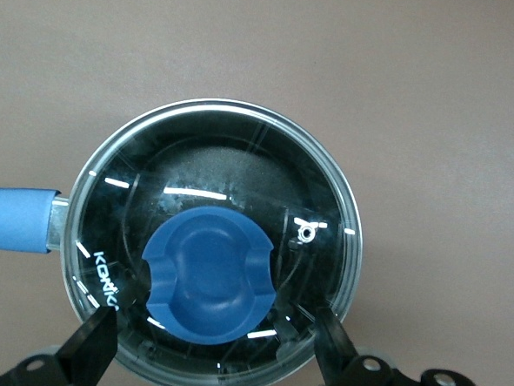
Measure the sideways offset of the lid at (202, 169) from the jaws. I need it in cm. The lateral move that lines the hand up with the lid at (202, 169) is 1.3 cm left.
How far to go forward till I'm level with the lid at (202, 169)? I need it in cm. The approach depth from the fingertips to the lid at (202, 169) is about 5.9 cm.
